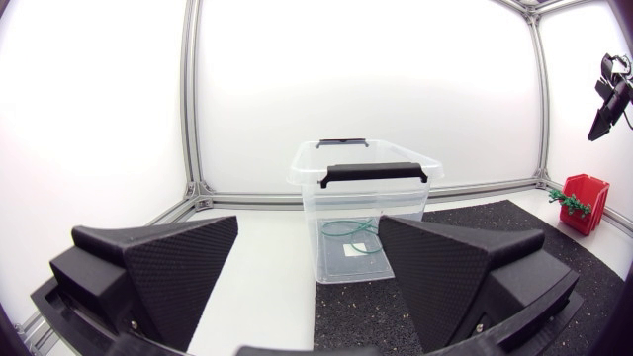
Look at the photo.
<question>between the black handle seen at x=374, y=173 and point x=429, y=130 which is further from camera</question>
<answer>point x=429, y=130</answer>
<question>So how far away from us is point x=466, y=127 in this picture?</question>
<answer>~0.582 m</answer>
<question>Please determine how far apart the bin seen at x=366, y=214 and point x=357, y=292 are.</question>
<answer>~0.119 m</answer>
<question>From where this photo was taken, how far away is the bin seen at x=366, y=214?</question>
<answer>~0.257 m</answer>
